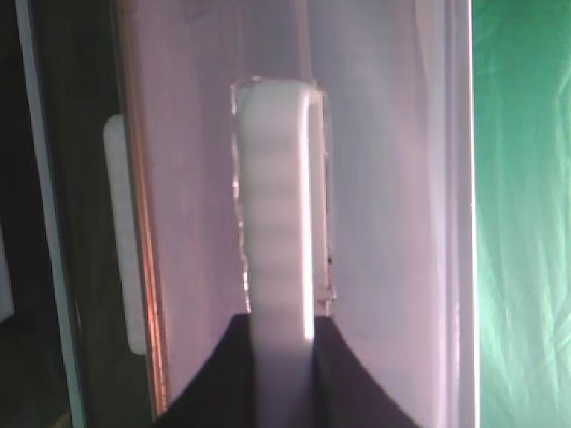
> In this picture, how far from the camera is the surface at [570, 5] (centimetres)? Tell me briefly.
The surface at [570, 5] sits 46.7 cm from the camera.
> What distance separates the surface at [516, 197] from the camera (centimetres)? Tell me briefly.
The z-distance from the camera to the surface at [516, 197] is 50.2 cm.
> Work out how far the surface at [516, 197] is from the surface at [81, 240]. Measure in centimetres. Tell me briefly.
distance from the surface at [516, 197] to the surface at [81, 240] is roughly 40.0 cm
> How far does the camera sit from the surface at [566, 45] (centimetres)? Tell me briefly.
Relative to the camera, the surface at [566, 45] sits at a depth of 47.2 cm.
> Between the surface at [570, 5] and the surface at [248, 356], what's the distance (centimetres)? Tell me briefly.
The distance of the surface at [570, 5] from the surface at [248, 356] is about 49.9 cm.
